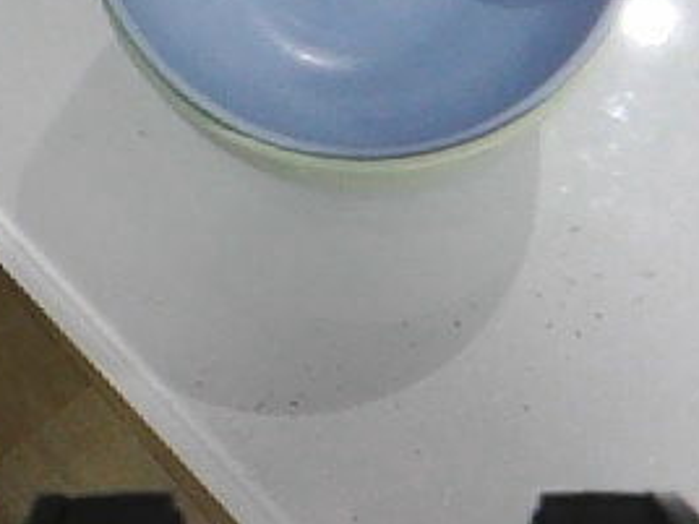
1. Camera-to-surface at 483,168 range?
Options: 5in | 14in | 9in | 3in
14in
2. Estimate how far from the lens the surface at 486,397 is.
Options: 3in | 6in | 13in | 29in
13in
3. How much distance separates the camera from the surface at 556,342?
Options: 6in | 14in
14in
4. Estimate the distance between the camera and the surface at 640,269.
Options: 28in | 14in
14in
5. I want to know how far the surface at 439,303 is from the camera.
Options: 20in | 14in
14in
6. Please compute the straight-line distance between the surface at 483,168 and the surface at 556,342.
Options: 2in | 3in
2in
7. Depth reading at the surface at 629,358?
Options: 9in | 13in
13in
